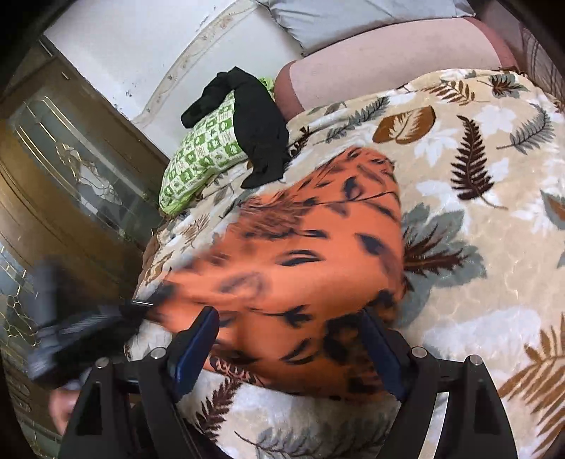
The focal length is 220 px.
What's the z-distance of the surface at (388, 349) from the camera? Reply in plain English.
The estimated depth of the surface at (388, 349) from the camera is 2.9 inches.
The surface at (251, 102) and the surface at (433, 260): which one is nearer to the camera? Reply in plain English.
Checking the surface at (251, 102) against the surface at (433, 260), the one with less depth is the surface at (433, 260).
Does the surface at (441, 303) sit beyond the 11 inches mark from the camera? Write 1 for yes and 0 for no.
0
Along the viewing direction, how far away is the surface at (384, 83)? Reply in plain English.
The surface at (384, 83) appears at a camera distance of 15.3 inches.
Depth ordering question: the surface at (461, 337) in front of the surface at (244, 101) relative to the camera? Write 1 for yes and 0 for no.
1
